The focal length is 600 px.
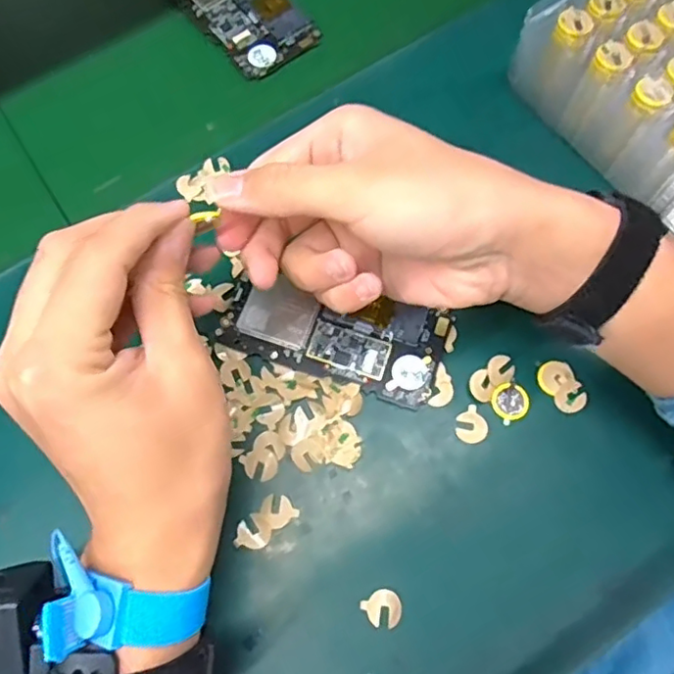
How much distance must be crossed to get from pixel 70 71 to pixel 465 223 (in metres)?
0.349

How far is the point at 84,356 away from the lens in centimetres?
20.4

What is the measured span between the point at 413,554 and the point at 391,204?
181 millimetres

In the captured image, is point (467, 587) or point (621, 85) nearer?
point (467, 587)

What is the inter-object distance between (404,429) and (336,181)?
0.485 feet

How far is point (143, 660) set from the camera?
228 millimetres

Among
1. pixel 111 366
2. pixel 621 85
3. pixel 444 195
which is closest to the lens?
pixel 111 366

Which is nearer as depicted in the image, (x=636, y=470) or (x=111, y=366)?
(x=111, y=366)

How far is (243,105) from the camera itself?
420 mm

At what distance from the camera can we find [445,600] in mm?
305

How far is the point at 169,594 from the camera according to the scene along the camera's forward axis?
0.233 m

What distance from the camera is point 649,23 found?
0.351m

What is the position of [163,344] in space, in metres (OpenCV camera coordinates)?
(-0.068, 0.003, 0.235)

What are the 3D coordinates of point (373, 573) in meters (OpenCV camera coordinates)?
(0.019, 0.122, 0.310)

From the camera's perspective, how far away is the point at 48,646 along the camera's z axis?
0.212 m

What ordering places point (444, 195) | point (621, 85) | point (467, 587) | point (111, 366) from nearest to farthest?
point (111, 366)
point (444, 195)
point (467, 587)
point (621, 85)

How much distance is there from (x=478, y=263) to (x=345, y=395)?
11.6cm

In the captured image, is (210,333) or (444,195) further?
(210,333)

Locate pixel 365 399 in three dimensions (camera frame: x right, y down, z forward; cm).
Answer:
(1.6, 3.5, 33.5)

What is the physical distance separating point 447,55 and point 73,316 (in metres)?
0.323

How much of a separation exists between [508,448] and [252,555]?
148mm

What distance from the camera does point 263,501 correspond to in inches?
12.57

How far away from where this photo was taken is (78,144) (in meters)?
0.416
